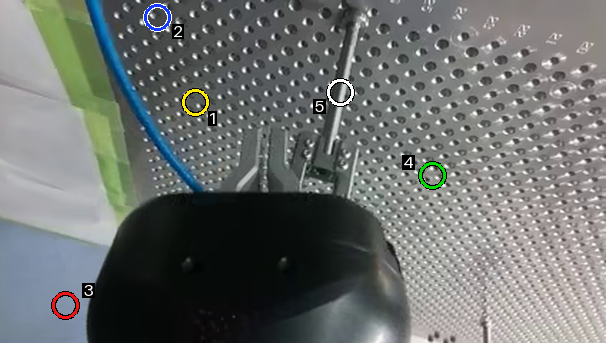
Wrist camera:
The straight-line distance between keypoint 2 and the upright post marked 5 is 6.4 inches.
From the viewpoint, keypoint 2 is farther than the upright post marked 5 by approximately 3.0 inches.
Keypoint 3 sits 40.4 inches from the camera.
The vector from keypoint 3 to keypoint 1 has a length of 34.4 inches.
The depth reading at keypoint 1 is 15.4 inches.
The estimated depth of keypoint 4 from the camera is 15.9 inches.
